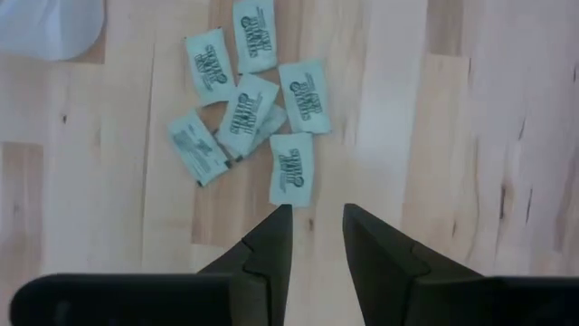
my fingertips and the green-and-white Stevia packet at column 254, row 14, less than 30cm apart?
yes

find the forward offset of the green packet at column 304, row 87 from the fingertips along the gripper's axis
15.4cm

